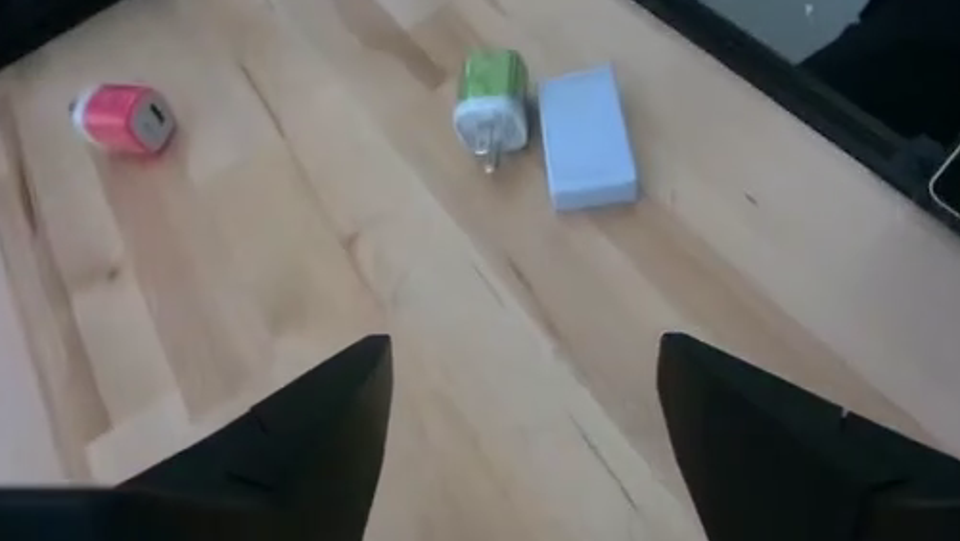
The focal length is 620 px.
Looking from the camera, should the label 'the pink-red block at pixel column 123, row 117 is on the right of the pale blue-white rectangle' be rejected? Answer: yes
Does nudging the pink-red block at pixel column 123, row 117 toward the right edge of the picture mean closing in on the pale blue-white rectangle sideways? Answer: yes
